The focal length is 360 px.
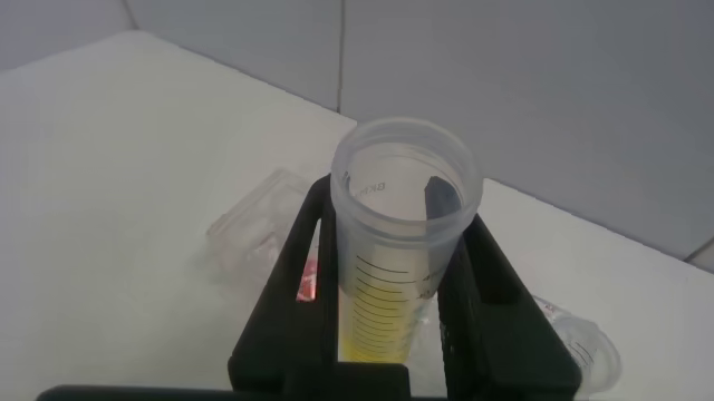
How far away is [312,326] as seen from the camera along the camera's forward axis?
0.072 meters

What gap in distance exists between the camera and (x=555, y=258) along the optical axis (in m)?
0.332

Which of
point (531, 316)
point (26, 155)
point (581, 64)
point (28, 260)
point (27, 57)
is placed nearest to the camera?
point (531, 316)

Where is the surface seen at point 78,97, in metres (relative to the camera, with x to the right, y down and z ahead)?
(-0.363, -0.141, 0.472)

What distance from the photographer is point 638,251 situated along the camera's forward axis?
0.345 meters

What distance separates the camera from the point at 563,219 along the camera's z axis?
36.7 cm

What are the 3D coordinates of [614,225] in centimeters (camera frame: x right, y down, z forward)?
(25.7, 2.1, 35.5)

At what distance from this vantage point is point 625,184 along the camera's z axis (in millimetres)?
325

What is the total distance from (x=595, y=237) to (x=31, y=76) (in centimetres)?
72.8

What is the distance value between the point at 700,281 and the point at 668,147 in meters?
0.136

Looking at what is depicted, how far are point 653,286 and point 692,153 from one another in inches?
4.70

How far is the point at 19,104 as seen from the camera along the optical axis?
1.492 ft

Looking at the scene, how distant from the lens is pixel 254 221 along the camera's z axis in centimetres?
34.0

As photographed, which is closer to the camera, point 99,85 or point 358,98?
point 358,98

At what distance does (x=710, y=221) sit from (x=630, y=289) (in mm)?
86

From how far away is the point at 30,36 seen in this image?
476 mm

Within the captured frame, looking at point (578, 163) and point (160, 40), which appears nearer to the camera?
point (578, 163)

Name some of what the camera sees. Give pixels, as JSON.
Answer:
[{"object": "yellow liquid", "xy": [379, 334]}]
